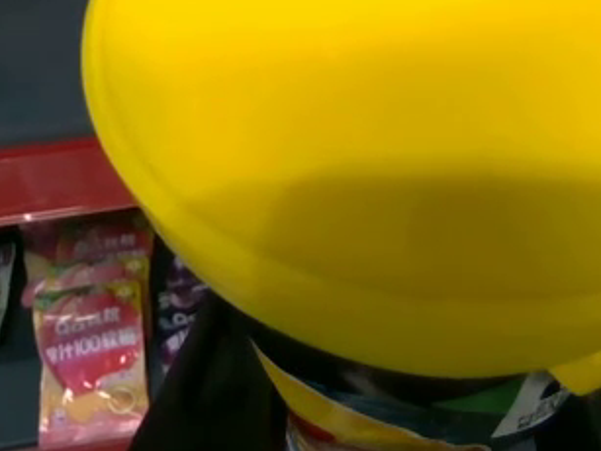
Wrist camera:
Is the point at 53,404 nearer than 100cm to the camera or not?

yes

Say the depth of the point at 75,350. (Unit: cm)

about 66.8cm

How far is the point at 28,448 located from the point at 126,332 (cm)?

about 14.3cm

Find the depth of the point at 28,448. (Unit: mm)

about 645mm

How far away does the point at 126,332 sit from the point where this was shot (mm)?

about 674mm

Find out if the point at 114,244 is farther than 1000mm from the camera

no

